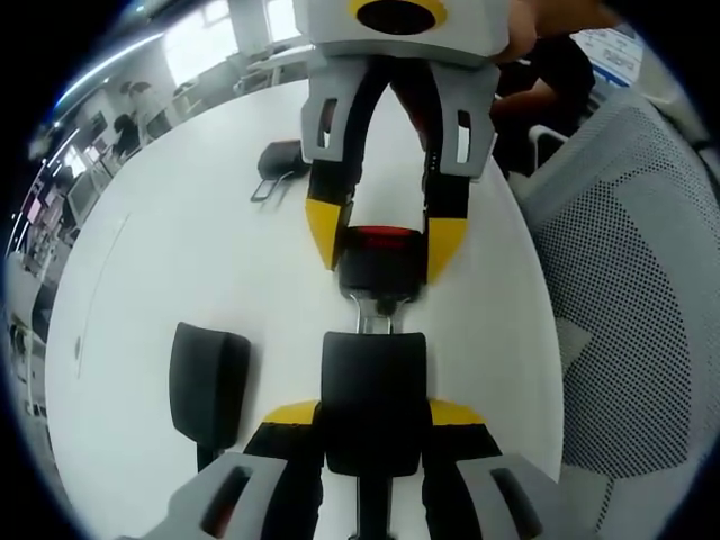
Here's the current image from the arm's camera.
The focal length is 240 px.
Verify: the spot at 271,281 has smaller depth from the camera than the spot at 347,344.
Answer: nope
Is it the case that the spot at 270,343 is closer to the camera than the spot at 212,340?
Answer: nope
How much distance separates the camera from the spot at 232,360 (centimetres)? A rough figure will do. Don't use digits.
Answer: twelve centimetres
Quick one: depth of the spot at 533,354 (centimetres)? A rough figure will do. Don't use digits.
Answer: thirteen centimetres
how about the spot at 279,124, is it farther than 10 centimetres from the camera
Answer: yep
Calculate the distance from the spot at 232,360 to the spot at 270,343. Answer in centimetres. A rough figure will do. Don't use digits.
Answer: three centimetres
